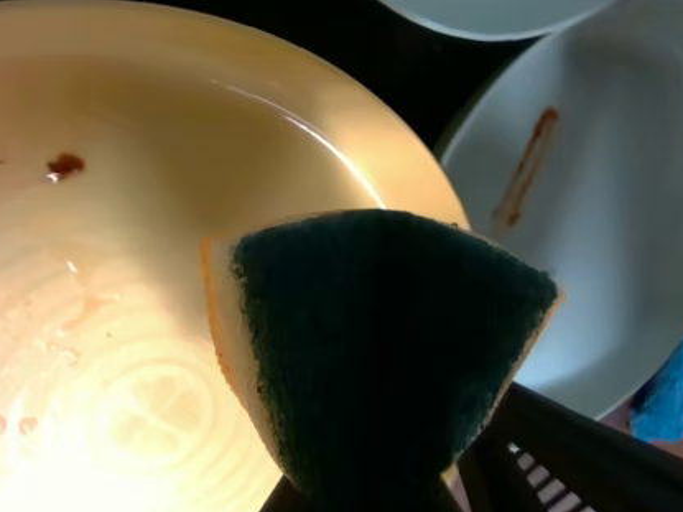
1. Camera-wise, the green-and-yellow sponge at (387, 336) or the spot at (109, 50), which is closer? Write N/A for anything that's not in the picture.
The green-and-yellow sponge at (387, 336)
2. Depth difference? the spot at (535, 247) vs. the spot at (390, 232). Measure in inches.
Roughly 5.6 in
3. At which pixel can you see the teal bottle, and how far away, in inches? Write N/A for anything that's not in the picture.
N/A
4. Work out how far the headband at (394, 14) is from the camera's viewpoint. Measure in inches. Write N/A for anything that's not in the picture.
N/A
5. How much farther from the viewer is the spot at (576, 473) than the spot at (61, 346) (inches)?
Roughly 0.9 in
